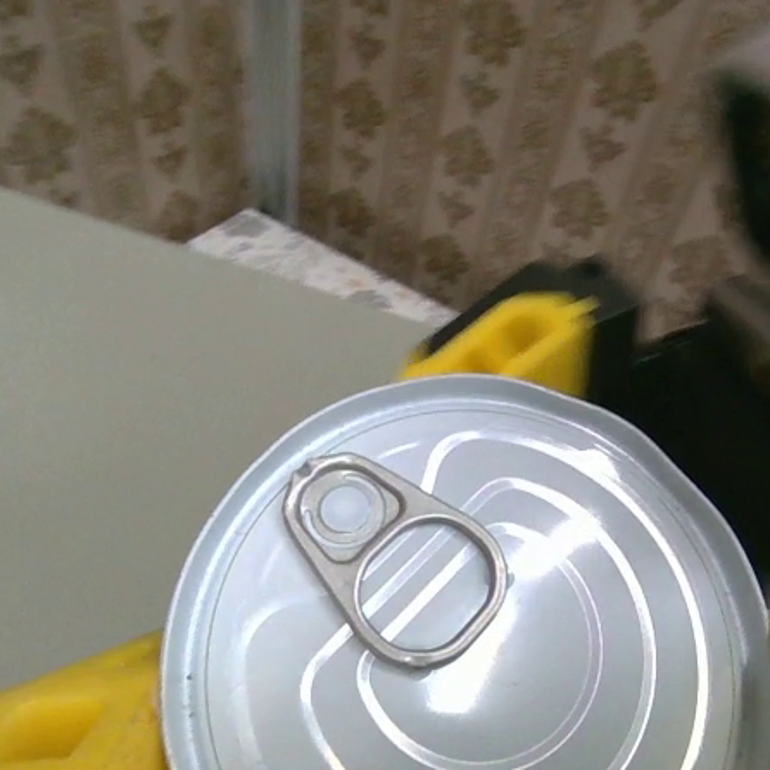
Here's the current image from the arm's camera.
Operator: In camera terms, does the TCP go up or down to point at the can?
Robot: up
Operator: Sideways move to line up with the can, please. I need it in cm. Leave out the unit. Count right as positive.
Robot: -0.2
